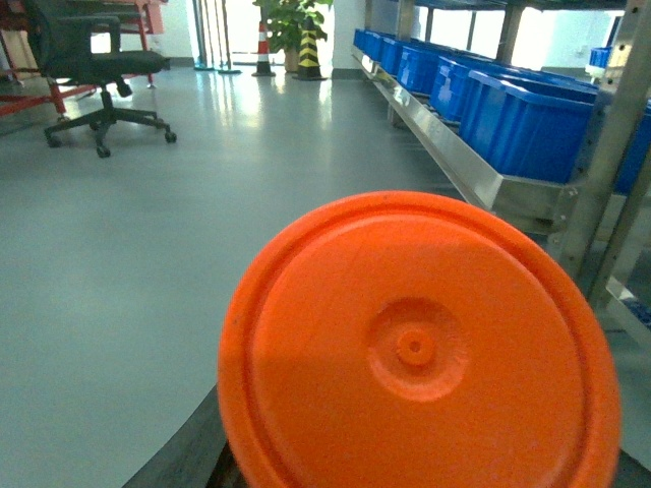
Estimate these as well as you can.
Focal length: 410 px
**Question:** Work out how far the orange disc @ 417,351 is from the camera's viewpoint. Roughly is fine. Tell me briefly.
**Answer:** Relative to the camera, the orange disc @ 417,351 sits at a depth of 0.07 m.

**Question:** Work out how far the spot at 478,271 is from the camera's viewpoint. Roughly is fine. Tell me briefly.
**Answer:** Relative to the camera, the spot at 478,271 sits at a depth of 0.07 m.

**Question:** Work out how far the spot at 613,158 is from the camera's viewpoint. Roughly is fine. Tell me briefly.
**Answer:** Relative to the camera, the spot at 613,158 sits at a depth of 0.71 m.

**Question:** Work out how far the spot at 511,32 is from the camera's viewpoint. Roughly is fine. Tell me briefly.
**Answer:** Relative to the camera, the spot at 511,32 sits at a depth of 2.28 m.

**Question:** Work out how far the spot at 596,276 is from the camera's viewpoint. Roughly is fine. Tell me briefly.
**Answer:** Relative to the camera, the spot at 596,276 sits at a depth of 0.82 m.

**Question:** Work out how far the spot at 363,325 is from the camera's viewpoint. Roughly is fine. Tell me briefly.
**Answer:** Relative to the camera, the spot at 363,325 sits at a depth of 0.07 m.

